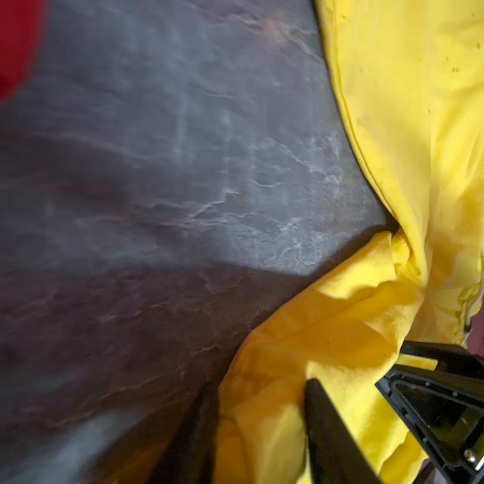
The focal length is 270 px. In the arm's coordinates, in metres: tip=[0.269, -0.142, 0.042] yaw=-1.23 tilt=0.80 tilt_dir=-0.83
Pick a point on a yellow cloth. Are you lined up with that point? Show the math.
Yellow cloth: pixel (411, 53)
Where the gripper would land, going straight down: (259, 397)
Gap right in the picture ≈ 0.165 m
Gap up in the picture ≈ 0.153 m
Picture right, in the arm's axes = (cos(yaw), sin(yaw)) = (cos(-1.23), sin(-1.23)) = (0.334, -0.942)
Picture up, in the arm's axes = (-sin(yaw), cos(yaw)) = (0.942, 0.334)
Move = gap right × picture right + gap up × picture up = 0.165 × (0.334, -0.942) + 0.153 × (0.942, 0.334) = (0.199, -0.104) m
Goal = tip + move = (0.269, -0.142) + (0.199, -0.104) = (0.468, -0.246) m
Length of the move = √(0.199² + (-0.104)²) = 0.225 m
Lined up (within 0.02 m)? 0.225 ≥ 0.02, so no
